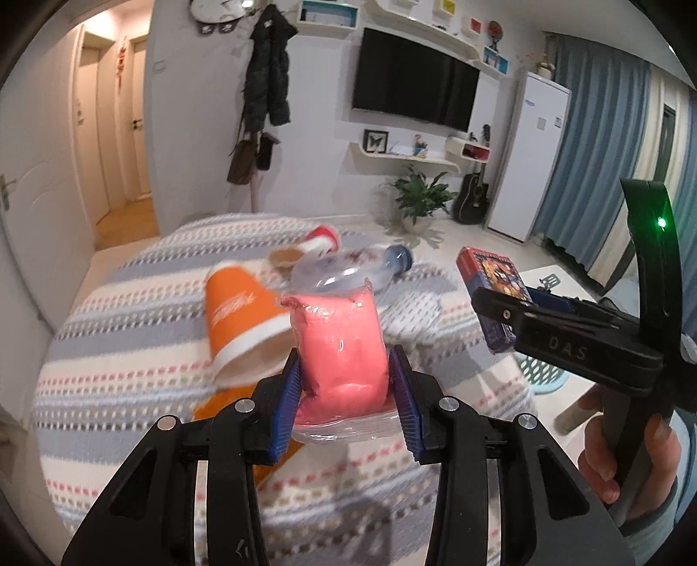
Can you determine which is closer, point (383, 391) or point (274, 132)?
point (383, 391)

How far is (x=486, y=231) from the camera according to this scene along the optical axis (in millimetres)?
2411

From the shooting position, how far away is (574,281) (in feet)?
3.686

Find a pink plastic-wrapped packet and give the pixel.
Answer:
[339, 343]

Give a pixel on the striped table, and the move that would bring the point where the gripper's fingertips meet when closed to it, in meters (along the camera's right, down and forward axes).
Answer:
(131, 349), offset (-0.237, 0.031, 0.084)

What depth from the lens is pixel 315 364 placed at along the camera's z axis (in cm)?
10.1

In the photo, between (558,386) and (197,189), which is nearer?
(558,386)

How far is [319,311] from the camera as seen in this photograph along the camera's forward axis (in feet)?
0.356

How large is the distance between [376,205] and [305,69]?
1220 mm

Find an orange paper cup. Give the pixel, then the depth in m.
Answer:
(243, 318), 0.212 m

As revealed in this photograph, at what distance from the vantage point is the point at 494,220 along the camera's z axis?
2.369 meters

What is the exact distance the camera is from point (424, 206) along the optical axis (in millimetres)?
1875

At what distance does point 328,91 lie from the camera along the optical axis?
4.582ft

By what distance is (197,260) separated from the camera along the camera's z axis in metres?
0.341

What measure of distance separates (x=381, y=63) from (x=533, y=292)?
188.1 cm

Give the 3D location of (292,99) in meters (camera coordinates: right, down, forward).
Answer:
(-0.354, -1.192, 1.357)

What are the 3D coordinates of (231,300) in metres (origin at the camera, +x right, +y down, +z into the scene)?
(-0.106, 0.010, 0.227)

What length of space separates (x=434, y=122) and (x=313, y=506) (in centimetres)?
227.7

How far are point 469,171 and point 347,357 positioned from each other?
8.741 ft

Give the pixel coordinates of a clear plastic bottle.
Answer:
(349, 270)

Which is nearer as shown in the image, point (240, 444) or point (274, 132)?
point (240, 444)
